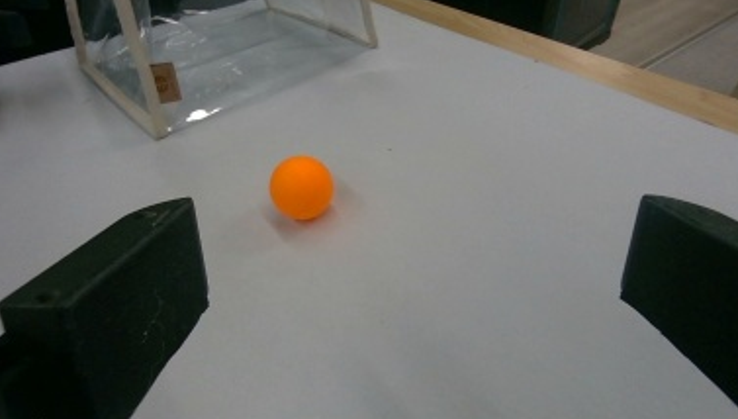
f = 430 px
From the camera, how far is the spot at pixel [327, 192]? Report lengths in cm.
26.6
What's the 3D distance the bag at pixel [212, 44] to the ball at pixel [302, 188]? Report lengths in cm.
34.0
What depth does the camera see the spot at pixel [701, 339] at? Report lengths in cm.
7.1
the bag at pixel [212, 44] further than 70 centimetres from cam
Nope.
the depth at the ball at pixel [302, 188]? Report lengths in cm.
25.8
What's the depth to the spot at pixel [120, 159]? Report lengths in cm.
34.6
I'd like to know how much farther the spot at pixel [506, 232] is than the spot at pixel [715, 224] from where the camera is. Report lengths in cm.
18.8
